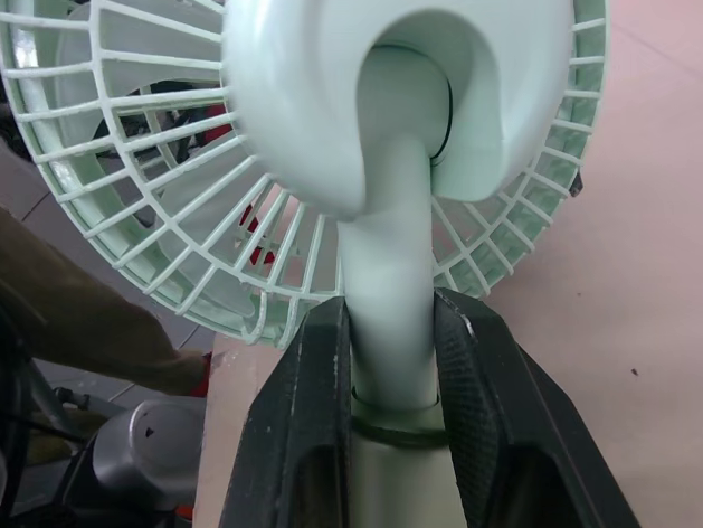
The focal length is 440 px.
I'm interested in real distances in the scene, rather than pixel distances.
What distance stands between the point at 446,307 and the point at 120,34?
0.258ft

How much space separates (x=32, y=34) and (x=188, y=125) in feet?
0.100

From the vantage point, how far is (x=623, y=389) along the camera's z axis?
183mm

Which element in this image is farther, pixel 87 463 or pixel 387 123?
pixel 87 463

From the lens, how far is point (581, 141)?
0.112m

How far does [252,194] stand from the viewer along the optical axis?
9.6 centimetres

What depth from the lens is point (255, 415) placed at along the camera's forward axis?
6.4 cm

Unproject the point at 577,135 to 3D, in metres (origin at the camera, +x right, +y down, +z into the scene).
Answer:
(0.058, -0.033, 0.111)

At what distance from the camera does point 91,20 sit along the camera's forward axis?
7.7 cm

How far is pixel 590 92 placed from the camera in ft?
0.357

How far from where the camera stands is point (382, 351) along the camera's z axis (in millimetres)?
86

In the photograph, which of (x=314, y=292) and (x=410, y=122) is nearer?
(x=410, y=122)

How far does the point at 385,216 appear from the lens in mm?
77

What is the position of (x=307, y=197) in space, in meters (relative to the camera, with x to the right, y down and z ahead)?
(-0.006, -0.009, 0.063)

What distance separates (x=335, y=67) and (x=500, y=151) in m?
0.027

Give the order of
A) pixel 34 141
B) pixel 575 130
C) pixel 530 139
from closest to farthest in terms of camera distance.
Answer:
pixel 530 139 → pixel 34 141 → pixel 575 130

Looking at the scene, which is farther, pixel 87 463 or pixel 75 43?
pixel 87 463

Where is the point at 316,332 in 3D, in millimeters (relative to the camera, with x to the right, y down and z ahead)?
(-6, 12, 74)

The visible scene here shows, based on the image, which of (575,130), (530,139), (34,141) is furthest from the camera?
(575,130)

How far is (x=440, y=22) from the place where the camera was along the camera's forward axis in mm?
61

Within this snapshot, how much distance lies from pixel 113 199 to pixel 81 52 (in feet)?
0.092

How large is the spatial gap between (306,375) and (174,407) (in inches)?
14.51

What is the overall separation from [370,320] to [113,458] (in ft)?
1.172
